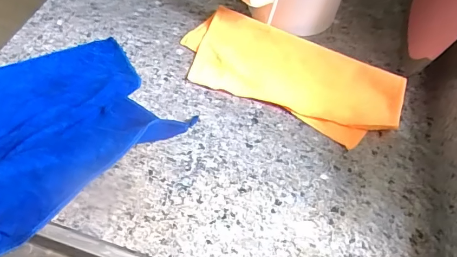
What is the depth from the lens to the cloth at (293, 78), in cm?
50.9
